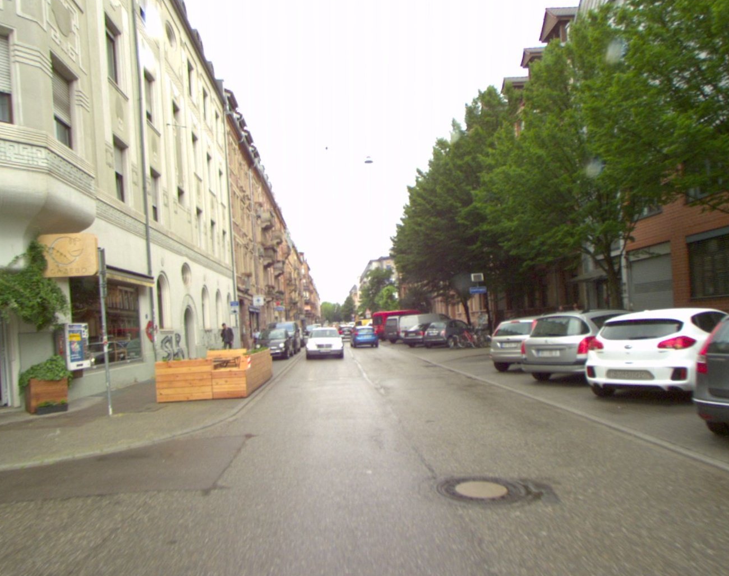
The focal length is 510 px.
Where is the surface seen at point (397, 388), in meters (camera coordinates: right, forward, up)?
(0.79, 13.01, -2.59)

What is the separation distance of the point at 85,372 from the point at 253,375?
378 cm

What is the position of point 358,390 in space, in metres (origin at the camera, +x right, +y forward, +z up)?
(-0.20, 12.79, -2.60)

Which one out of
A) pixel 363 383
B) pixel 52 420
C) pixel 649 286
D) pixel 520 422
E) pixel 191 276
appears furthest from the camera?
pixel 649 286

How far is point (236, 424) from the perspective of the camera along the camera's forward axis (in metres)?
8.50

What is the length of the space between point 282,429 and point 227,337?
17003mm

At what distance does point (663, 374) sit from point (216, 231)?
24.4 meters

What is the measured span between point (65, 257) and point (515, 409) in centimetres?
927

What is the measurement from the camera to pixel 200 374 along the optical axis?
1072cm

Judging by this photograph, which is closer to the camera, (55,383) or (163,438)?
(163,438)

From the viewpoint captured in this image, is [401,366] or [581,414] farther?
[401,366]

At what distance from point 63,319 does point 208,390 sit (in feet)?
10.6

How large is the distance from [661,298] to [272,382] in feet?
57.5

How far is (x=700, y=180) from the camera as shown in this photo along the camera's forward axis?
11460 millimetres

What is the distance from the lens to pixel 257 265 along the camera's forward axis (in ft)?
139

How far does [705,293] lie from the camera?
20.2m

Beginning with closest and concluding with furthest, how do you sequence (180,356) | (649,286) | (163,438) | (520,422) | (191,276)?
(163,438) → (520,422) → (180,356) → (191,276) → (649,286)

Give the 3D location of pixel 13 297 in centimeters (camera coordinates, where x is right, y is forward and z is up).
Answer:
(-670, 936, -18)

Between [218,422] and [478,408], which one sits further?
[478,408]

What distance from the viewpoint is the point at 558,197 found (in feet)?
61.7

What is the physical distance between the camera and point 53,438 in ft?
26.0

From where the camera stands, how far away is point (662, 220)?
2227 centimetres

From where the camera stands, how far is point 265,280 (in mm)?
45703
